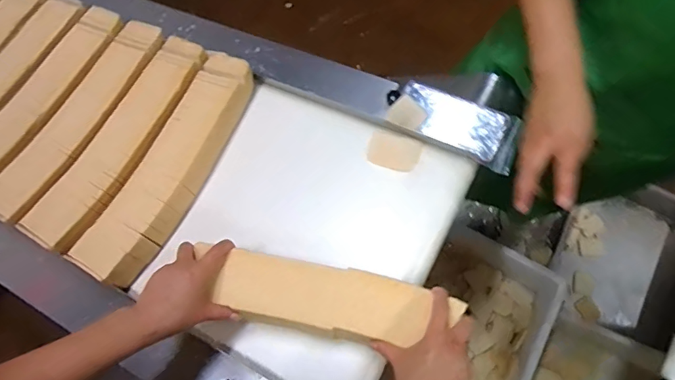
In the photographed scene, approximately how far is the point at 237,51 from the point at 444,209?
455 mm

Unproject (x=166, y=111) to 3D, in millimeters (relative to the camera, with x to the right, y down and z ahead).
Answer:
(-268, -122, 740)

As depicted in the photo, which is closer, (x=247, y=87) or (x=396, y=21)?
(x=247, y=87)

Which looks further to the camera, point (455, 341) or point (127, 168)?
point (127, 168)

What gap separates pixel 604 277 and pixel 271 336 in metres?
1.435

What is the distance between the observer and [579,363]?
4.390ft

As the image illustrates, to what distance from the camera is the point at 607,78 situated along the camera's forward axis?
1.872 ft

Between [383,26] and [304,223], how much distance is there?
1.631 m

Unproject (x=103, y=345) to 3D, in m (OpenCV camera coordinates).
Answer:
(-0.230, 0.153, 0.466)

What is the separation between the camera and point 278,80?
2.627 ft

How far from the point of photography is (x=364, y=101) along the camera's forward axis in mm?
746

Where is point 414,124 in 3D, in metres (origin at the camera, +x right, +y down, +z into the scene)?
(0.118, -0.101, 0.723)

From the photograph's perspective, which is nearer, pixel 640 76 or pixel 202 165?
pixel 640 76

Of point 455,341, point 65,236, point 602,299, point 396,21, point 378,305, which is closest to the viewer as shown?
point 455,341

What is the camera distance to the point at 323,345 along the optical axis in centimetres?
62.3

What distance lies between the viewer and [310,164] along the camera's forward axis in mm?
724

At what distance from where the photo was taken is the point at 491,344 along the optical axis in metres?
1.225

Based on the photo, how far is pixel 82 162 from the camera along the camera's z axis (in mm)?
719

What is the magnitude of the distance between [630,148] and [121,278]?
71.5 centimetres

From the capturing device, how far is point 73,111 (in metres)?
0.743

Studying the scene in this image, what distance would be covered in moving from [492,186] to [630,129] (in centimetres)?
44.0

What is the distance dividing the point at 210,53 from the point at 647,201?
1.522 metres

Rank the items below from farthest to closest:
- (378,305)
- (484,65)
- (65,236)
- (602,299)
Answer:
1. (602,299)
2. (484,65)
3. (65,236)
4. (378,305)
